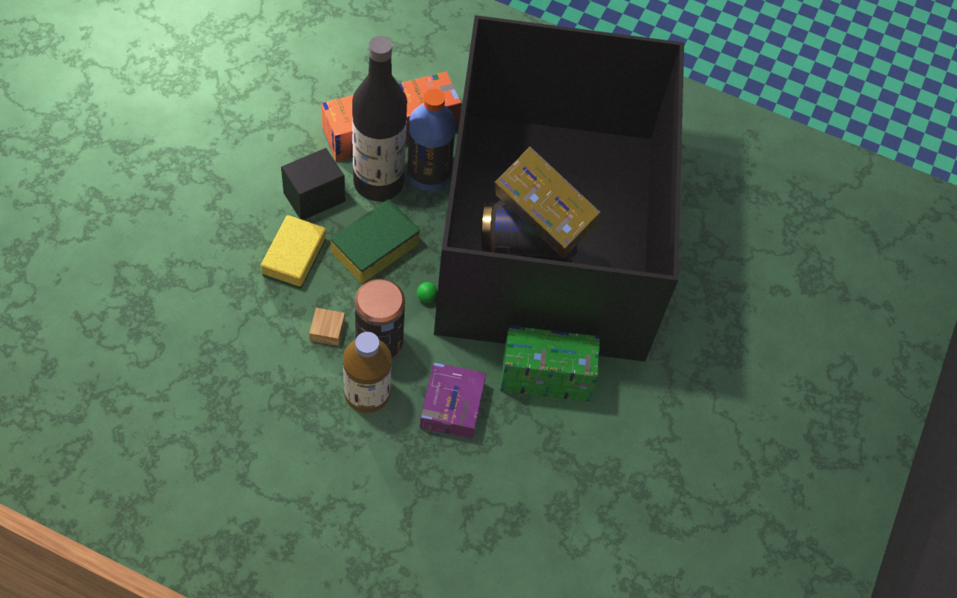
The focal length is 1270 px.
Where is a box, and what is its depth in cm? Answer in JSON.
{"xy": [550, 363], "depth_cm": 168.6}
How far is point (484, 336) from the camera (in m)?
1.772
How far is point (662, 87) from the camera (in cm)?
187.9
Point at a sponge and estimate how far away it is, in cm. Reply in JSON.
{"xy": [293, 252], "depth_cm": 179.8}
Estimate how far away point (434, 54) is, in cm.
204.5
